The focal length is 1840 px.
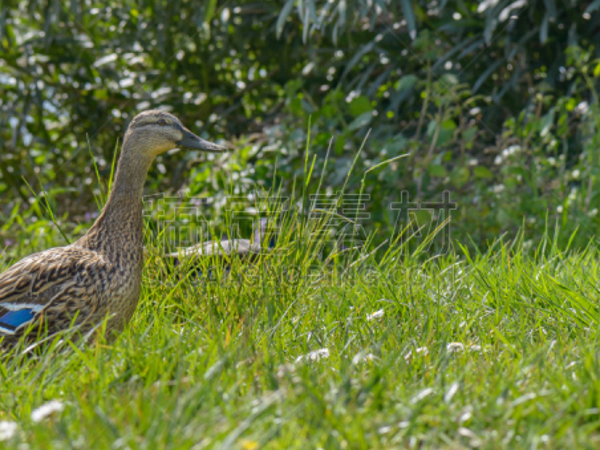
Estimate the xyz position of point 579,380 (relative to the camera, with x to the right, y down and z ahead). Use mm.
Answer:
(734, 408, 4822)

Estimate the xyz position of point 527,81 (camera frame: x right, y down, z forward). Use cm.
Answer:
(153, -97, 1239)

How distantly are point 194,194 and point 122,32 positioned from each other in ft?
8.00

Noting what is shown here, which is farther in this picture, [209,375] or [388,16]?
[388,16]

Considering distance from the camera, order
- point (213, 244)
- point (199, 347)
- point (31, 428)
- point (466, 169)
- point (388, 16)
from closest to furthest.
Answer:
point (31, 428), point (199, 347), point (213, 244), point (466, 169), point (388, 16)

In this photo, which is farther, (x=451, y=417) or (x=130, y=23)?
(x=130, y=23)

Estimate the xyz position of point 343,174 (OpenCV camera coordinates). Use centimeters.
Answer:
(24, -28, 1028)

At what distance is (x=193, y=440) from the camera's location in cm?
417

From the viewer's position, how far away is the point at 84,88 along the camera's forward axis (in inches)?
576

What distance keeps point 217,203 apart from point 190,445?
6.27m

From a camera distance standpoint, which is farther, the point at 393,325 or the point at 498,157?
the point at 498,157

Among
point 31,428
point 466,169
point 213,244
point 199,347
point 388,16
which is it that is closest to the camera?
point 31,428

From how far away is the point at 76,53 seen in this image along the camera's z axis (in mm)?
14073

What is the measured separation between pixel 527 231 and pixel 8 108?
542 centimetres

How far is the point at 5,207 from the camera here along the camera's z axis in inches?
593

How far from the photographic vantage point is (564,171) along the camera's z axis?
1062 cm

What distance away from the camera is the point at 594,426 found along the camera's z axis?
440cm

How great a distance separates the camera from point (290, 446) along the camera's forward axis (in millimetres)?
4366

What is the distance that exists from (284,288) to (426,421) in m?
2.75

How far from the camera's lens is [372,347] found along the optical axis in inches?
229

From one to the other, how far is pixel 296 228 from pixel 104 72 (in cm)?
705

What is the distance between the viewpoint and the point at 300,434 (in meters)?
4.44

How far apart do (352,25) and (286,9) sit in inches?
46.9
